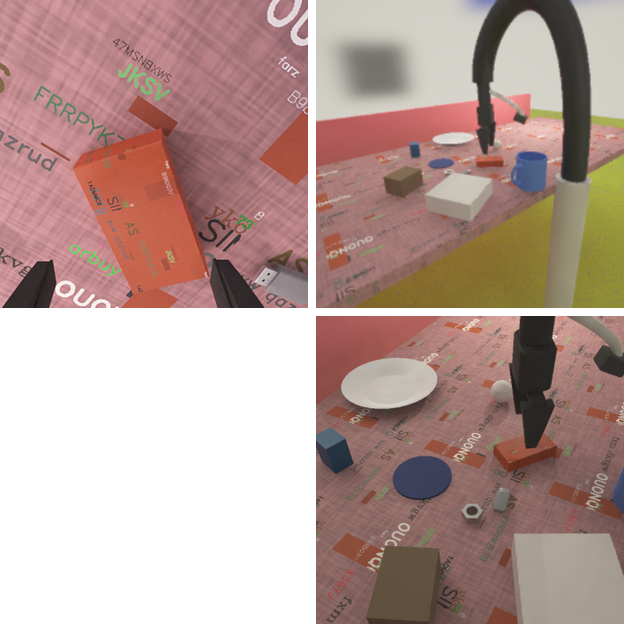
What is the distance between the camera and point (x=222, y=151)?
A. 11.3 inches B. 6.5 inches
B.

Which of these is closer to the viewer: the plug at pixel (x=288, y=283) or point (x=172, y=11)?
A. the plug at pixel (x=288, y=283) B. point (x=172, y=11)
B.

In this image, which is closer: point (x=84, y=252) or the box at pixel (x=143, y=212)?
A. point (x=84, y=252) B. the box at pixel (x=143, y=212)
B.

How much distance lies between the plug at pixel (x=288, y=283) and the box at pixel (x=143, y=212), point to point?
A. 4.5 inches B. 2.1 inches C. 9.9 inches
A.

From the camera, how far is point (x=145, y=125)?
A. 10.7 inches B. 3.7 inches C. 6.3 inches
C.

